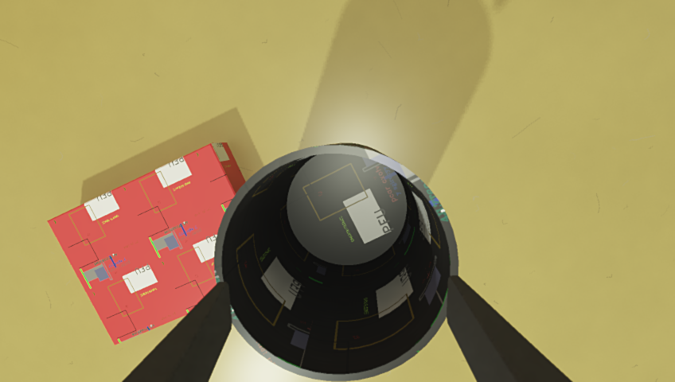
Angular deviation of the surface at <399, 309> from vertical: 1 degree
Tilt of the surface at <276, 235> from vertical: 1 degree
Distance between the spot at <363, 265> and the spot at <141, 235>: 14.4 cm
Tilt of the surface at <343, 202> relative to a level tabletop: 0 degrees
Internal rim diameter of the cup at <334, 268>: 8.4 cm
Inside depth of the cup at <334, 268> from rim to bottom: 12.4 cm
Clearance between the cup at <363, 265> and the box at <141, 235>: 1.3 cm
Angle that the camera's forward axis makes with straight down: 9 degrees
